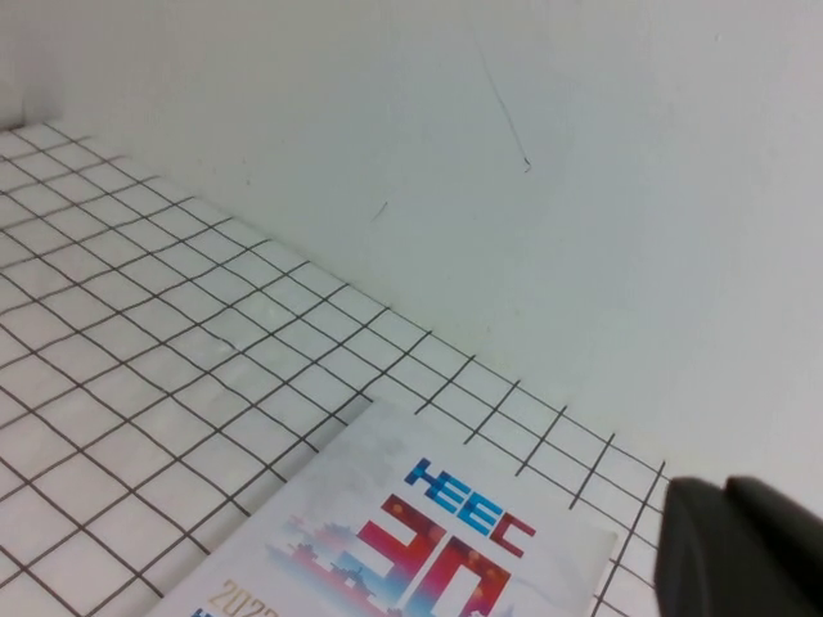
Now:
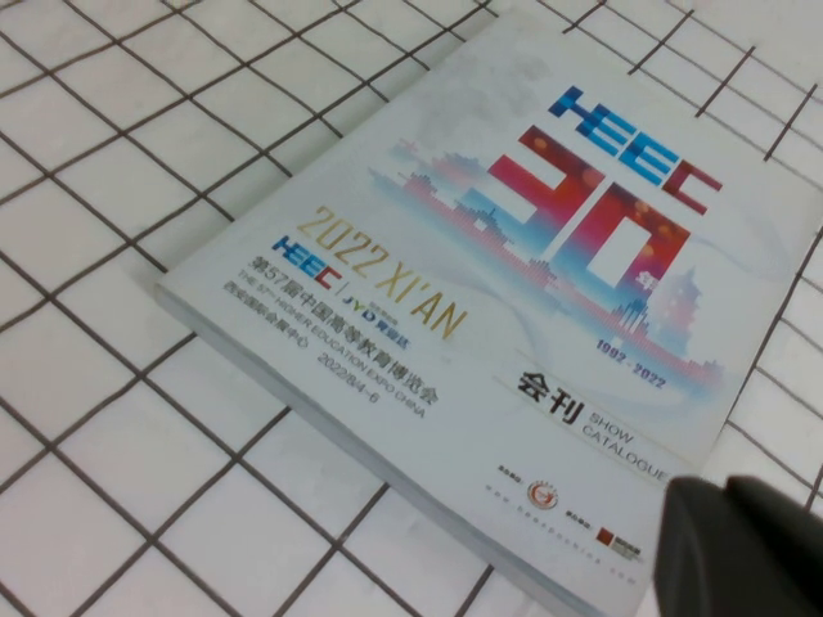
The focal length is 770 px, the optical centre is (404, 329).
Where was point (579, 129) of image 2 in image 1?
[427, 493]
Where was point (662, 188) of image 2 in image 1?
[490, 537]
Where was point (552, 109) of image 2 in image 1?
[407, 479]
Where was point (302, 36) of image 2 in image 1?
[222, 431]
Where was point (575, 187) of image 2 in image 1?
[423, 542]
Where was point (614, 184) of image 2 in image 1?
[453, 537]
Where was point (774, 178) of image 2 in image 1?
[576, 522]
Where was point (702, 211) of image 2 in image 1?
[520, 554]
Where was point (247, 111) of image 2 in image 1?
[177, 499]
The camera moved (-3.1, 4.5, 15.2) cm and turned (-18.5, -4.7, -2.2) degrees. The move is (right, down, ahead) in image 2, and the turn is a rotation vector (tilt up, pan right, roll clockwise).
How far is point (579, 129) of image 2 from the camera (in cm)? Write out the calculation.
In image 1: (427, 493)
Lens distortion: small
Without the rotation = (427, 493) rotated by (18.5, 4.7, 2.2) degrees = (489, 244)
Parallax in y = 244 - 129 = 115 px
Pixels from centre = 244 - 329 = -85 px
Depth = (focal length · move down - pixels from centre · move ahead) / parallax = (770 · 4.5 - (-85) · 15.2) / 115 = (3465 - (-1292)) / 115 = 4757 / 115 = 41.4 cm
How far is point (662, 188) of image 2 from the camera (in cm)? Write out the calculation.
In image 1: (490, 537)
Lens distortion: small
Without the rotation = (490, 537) rotated by (18.5, 4.7, 2.2) degrees = (548, 289)
Parallax in x = 548 - 662 = -114 px
Pixels from centre = 548 - 404 = 144 px
Depth = (focal length · move right - pixels from centre · move ahead) / parallax = (770 · (-3.1) - 144 · 15.2) / (-114) = (-2387 - 2188.8) / (-114) = -4575.8 / (-114) = 40.1 cm
